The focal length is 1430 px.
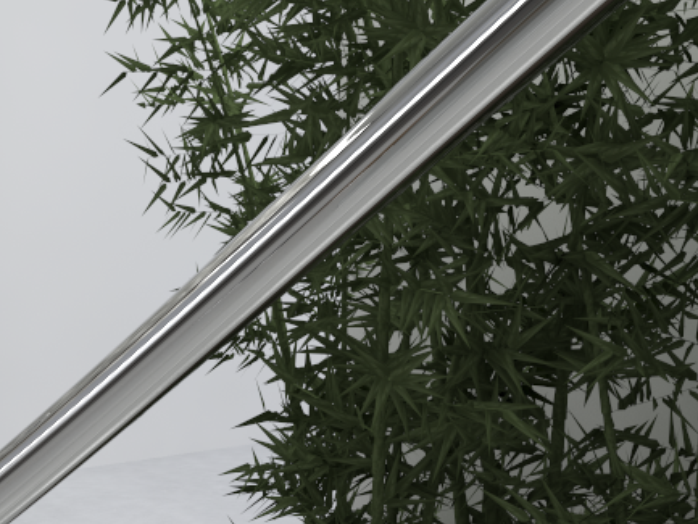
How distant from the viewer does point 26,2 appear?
7.59 meters

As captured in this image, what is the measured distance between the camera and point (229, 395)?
8.45 m

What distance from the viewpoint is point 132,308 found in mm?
8036

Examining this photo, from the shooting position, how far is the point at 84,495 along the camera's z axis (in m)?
7.18

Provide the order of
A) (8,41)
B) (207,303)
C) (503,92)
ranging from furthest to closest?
(8,41), (207,303), (503,92)

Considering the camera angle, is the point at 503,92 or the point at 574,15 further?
the point at 503,92

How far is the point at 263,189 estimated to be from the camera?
3785mm

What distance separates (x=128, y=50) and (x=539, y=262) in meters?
5.58

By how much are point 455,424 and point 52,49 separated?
218 inches

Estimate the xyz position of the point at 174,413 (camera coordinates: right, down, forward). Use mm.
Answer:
(-1009, 877, 8228)

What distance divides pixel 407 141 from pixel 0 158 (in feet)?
22.4

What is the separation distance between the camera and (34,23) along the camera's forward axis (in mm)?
7623

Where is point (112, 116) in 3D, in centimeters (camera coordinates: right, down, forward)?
(-132, -81, 792)

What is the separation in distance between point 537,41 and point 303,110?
1504mm

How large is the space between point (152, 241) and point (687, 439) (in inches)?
223

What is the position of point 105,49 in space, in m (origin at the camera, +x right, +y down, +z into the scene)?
(-1.35, -1.18, 7.88)

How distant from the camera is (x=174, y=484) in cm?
742

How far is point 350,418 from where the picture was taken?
2788mm

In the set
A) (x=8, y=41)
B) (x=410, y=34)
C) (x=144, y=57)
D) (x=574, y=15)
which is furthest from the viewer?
(x=144, y=57)

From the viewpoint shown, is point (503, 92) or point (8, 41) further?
point (8, 41)

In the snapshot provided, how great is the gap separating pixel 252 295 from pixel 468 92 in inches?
10.5

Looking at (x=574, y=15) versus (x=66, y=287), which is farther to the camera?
(x=66, y=287)

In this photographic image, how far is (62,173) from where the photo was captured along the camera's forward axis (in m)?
7.75
